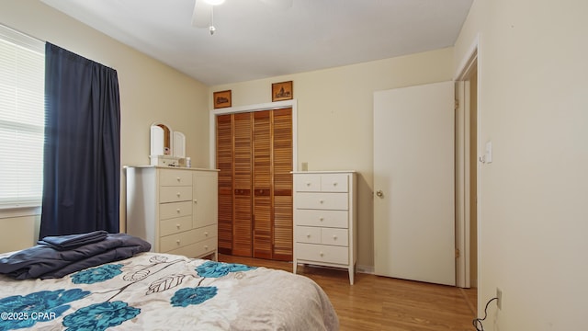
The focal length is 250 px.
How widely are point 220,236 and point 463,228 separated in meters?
3.00

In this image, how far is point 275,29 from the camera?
92.1 inches

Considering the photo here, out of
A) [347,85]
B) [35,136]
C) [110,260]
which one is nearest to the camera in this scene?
[110,260]

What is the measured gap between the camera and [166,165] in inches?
108

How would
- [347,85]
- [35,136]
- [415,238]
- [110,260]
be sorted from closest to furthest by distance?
[110,260] → [35,136] → [415,238] → [347,85]

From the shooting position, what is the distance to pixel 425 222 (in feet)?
8.45

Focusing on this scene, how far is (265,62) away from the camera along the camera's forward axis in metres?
3.00

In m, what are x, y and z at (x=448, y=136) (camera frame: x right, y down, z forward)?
(1.53, -0.29, 2.52)

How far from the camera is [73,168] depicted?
6.85ft

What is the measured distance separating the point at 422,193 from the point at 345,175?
2.62 feet

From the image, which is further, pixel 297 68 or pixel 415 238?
pixel 297 68

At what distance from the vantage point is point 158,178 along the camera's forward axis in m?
2.43

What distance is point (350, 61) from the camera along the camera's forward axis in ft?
9.77

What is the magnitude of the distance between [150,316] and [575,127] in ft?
5.03

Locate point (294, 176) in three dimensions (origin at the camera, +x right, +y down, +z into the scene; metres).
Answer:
(0.01, 0.12, 2.83)

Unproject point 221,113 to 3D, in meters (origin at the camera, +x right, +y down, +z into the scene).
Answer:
(-1.06, -0.76, 3.73)

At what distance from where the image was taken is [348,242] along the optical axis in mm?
2596

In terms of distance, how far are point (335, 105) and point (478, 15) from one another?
1.58 metres

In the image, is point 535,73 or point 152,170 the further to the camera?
point 152,170

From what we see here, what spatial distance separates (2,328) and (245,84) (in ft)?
10.7

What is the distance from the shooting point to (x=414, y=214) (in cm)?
262

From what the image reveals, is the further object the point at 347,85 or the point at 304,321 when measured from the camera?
the point at 347,85

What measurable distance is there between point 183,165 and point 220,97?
3.79 feet
